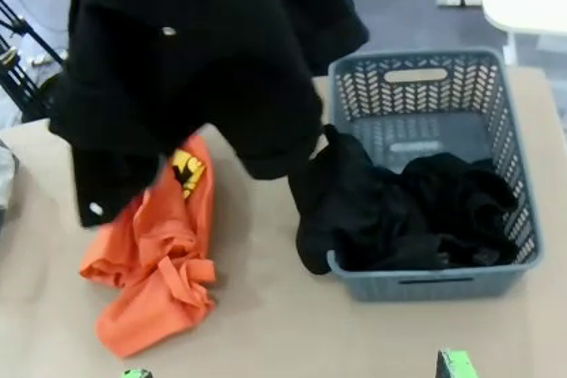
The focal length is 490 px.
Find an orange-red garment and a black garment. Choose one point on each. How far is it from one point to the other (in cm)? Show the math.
Orange-red garment: at (151, 253), depth ≈ 61.7 cm
Black garment: at (433, 216), depth ≈ 56.6 cm
Gap in the image plane ≈ 35.3 cm
Depth gap = 61.7 - 56.6 = 5.1 cm
Total distance = sqrt(gap in the image plane^2 + depth gap^2) = sqrt(35.3^2 + 5.1^2) = 35.7 cm
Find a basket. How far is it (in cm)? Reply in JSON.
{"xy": [411, 105], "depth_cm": 68.7}
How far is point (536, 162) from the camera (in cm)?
64.7
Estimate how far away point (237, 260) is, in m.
0.660
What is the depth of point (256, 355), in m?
0.605
